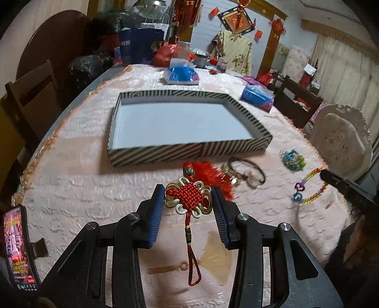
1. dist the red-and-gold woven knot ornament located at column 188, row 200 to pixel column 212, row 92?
Roughly 37.0 cm in a straight line.
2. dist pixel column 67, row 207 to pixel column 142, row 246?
Roughly 16.8 cm in a straight line.
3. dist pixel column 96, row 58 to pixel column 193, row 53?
Roughly 64.6 cm in a straight line.
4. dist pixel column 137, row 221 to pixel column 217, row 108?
Roughly 40.0 cm in a straight line.
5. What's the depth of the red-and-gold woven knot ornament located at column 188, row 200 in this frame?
It's about 11.9 cm away.
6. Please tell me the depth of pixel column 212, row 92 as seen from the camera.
About 40.5 cm from the camera.
